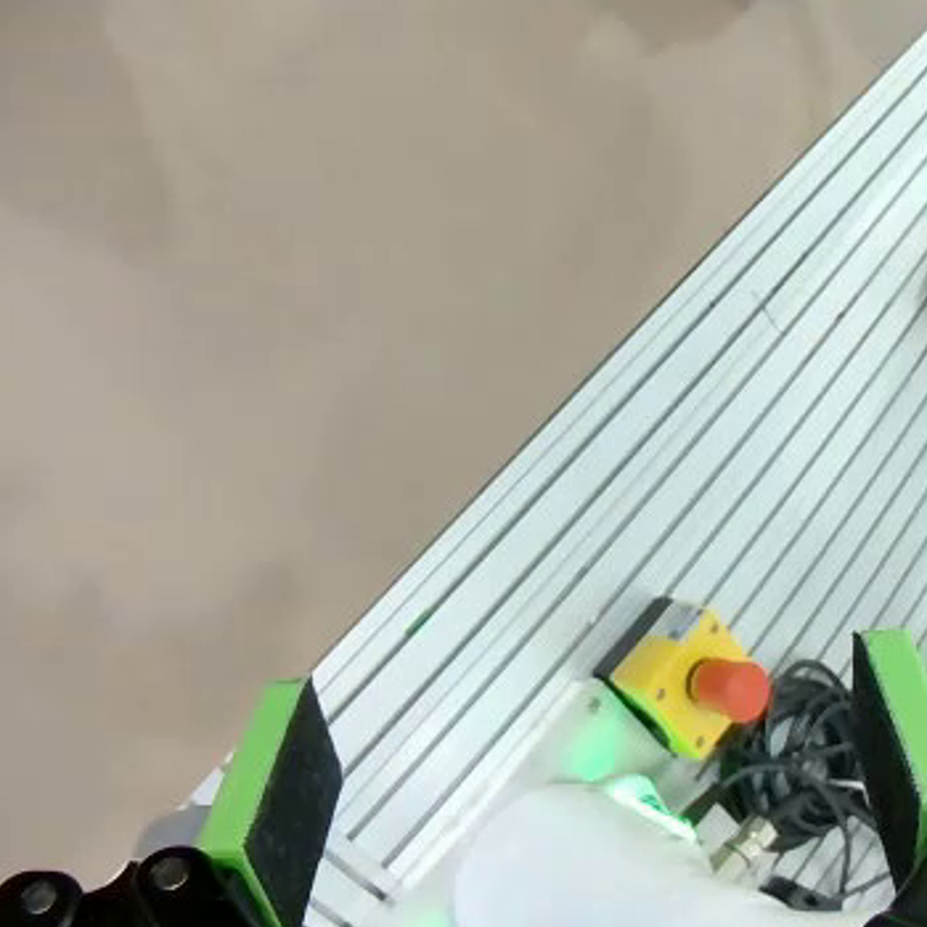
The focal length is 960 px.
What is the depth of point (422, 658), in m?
0.558
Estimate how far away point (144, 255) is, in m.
0.355
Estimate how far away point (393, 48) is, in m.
0.415
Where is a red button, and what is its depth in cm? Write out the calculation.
Position in the image: (734, 689)
Edges: (689, 691), (769, 691)
Span in the image = 769 - 689 = 80 px
Actual span ≈ 4.9 cm
Depth = focal length * actual span / span in the image = 960 * 4.9 / 80 = 58.8 cm
